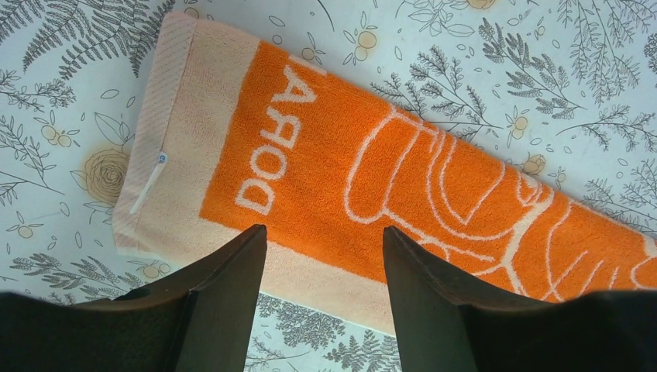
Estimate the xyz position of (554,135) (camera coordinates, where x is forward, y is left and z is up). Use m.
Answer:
(0.269, -0.182, 0.044)

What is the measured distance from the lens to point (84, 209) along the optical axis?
0.786ft

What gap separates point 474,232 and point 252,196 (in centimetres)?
17.9

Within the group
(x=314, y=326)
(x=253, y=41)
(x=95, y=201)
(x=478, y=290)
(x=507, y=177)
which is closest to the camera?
(x=478, y=290)

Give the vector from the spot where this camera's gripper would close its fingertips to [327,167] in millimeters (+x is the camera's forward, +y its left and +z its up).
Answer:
(94, -1, 35)

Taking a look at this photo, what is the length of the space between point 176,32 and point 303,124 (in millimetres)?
101

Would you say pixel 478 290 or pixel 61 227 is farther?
pixel 61 227

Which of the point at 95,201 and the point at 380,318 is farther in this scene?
the point at 380,318

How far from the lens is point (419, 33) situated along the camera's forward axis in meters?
0.235

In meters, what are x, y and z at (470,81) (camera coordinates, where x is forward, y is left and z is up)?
(0.248, -0.105, 0.080)

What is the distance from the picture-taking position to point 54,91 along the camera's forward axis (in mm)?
217

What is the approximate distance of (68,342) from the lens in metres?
0.042

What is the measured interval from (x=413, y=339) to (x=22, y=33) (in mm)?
280

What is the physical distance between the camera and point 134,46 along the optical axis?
0.215m

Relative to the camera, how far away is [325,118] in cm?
23.3

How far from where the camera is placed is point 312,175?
0.243m

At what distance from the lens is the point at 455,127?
25.7cm

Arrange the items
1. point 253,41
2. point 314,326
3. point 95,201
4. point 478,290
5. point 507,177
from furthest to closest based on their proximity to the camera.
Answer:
point 314,326
point 507,177
point 95,201
point 253,41
point 478,290

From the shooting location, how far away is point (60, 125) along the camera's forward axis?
0.730ft

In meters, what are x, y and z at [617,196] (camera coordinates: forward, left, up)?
(0.292, -0.254, -0.007)

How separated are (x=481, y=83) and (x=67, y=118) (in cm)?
29.4

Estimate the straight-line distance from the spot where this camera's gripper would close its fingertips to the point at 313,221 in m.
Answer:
0.104

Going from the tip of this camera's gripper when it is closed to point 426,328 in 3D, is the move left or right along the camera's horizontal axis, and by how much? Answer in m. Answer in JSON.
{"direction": "right", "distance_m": 0.027}

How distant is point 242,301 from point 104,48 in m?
0.201

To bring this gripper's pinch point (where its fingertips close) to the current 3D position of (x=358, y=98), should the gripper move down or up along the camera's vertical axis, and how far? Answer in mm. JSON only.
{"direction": "up", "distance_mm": 83}

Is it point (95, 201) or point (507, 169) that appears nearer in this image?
point (95, 201)

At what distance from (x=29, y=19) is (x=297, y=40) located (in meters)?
0.165
